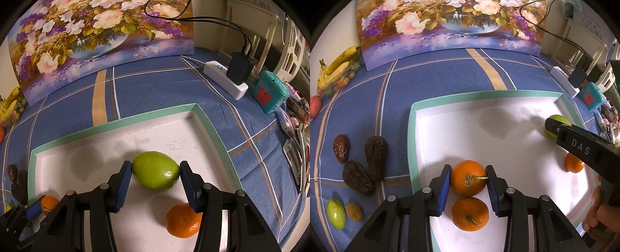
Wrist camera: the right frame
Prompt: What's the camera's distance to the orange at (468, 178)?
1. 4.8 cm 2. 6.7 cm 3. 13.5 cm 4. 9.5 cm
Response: 4

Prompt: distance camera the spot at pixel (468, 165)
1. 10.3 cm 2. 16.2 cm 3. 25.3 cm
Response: 1

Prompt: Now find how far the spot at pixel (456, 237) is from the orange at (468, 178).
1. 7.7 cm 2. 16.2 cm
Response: 1

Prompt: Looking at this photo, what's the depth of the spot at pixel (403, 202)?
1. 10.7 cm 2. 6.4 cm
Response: 2

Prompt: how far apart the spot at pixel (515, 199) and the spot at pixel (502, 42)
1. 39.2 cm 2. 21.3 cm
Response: 1

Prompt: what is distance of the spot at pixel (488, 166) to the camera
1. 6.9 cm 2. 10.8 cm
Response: 2

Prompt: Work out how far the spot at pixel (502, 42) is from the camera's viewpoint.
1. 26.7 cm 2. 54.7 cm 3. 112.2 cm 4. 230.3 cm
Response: 1

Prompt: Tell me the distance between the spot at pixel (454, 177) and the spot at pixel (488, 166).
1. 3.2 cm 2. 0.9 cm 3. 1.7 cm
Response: 1

